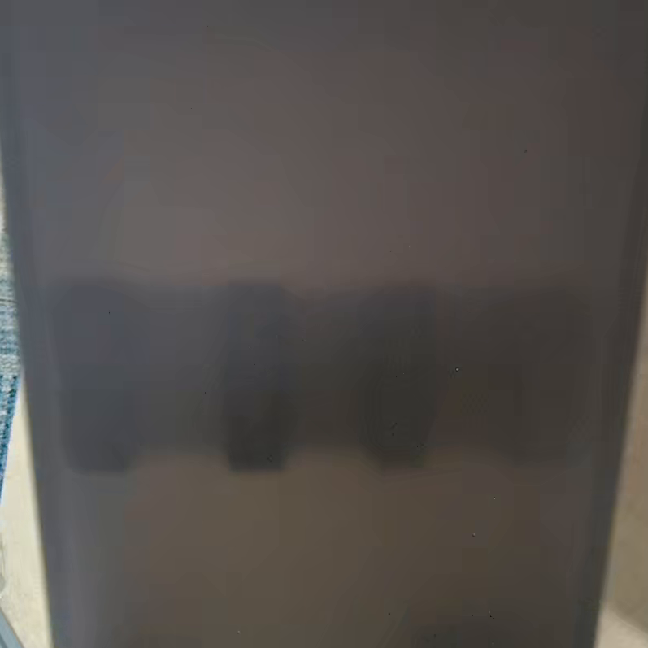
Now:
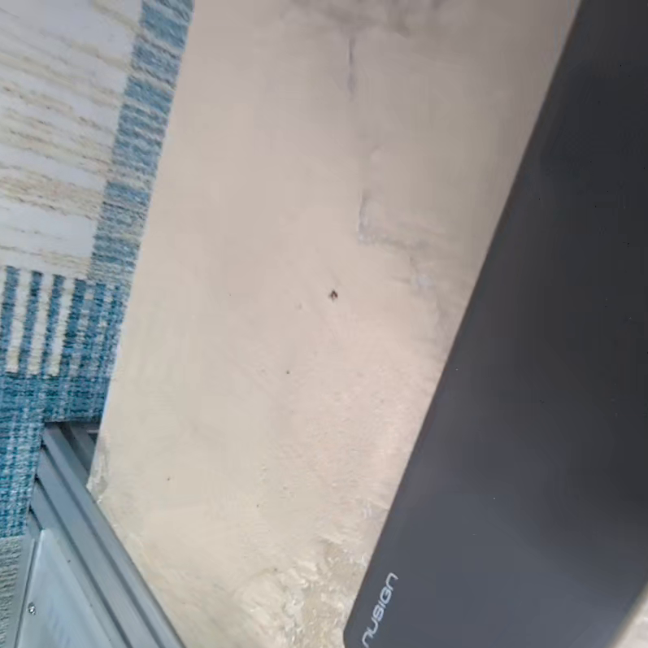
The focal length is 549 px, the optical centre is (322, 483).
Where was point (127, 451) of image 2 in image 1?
[22, 550]
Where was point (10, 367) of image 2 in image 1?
out of view
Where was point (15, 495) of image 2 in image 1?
out of view
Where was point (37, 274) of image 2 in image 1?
out of view
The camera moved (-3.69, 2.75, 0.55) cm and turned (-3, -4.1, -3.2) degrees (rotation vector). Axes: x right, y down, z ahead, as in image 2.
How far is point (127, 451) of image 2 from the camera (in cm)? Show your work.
Same point in image 1: (22, 550)
Lens distortion: small
With the camera's turn undone = (22, 550) rotated by (3, 4.1, 3.2) degrees = (70, 504)
Shift in x = 70 - 127 = -57 px
Pixels from centre = 70 - 322 = -252 px
Depth = (focal length * move right - pixels from centre * move ahead) / shift = (549 * (-3.69) - (-252) * 0.55) / (-57) = (-2025.81 - (-138.6)) / (-57) = -1887.21 / (-57) = 33.1 cm
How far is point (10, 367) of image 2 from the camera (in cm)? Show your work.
Same point in image 1: out of view, so can't triangulate
Depth by eye ~ 36.9 cm
